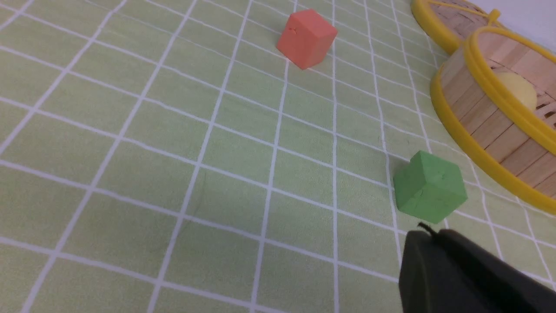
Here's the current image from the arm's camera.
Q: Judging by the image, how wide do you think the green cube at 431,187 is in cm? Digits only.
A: 5.3
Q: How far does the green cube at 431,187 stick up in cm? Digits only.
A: 3.5
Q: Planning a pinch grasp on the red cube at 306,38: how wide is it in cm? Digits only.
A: 5.0
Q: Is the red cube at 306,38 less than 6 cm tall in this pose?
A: yes
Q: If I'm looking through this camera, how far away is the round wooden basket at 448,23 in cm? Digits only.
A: 56.3
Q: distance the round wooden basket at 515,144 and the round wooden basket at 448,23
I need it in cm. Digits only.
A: 27.9
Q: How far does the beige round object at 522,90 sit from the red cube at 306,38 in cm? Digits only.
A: 21.6
